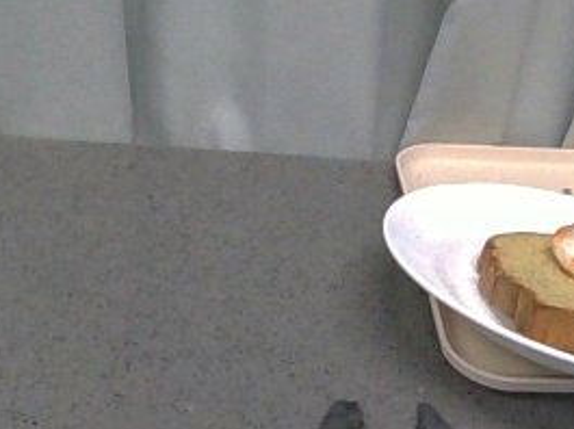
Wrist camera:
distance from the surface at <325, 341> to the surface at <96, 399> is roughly 128 mm
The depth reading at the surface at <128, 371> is 442 mm.
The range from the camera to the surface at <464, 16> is 606 mm.
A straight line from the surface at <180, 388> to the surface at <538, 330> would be 177 mm long.
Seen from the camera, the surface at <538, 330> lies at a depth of 405 mm.
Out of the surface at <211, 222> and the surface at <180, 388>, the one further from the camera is the surface at <211, 222>.
